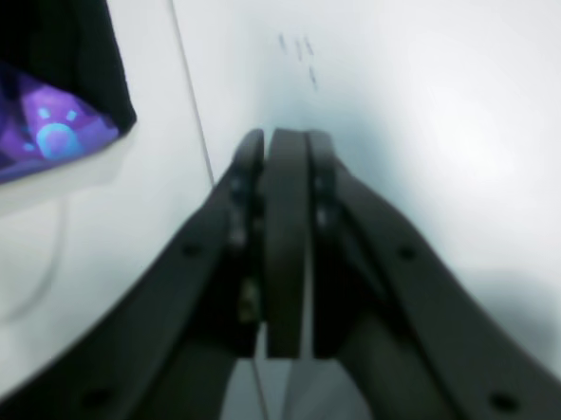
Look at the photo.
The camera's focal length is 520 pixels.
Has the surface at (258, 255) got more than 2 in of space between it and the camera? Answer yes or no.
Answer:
yes
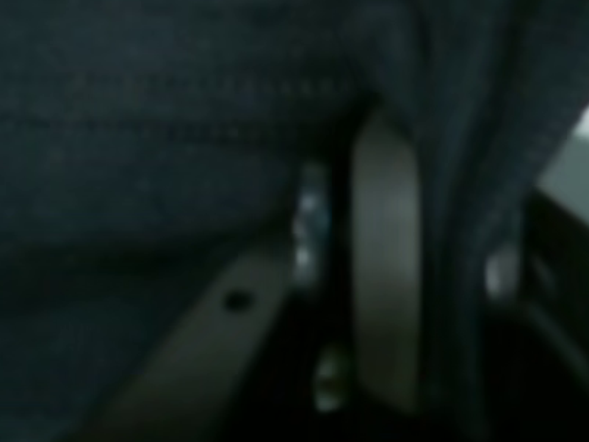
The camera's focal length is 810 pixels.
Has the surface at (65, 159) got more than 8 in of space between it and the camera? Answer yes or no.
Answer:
no
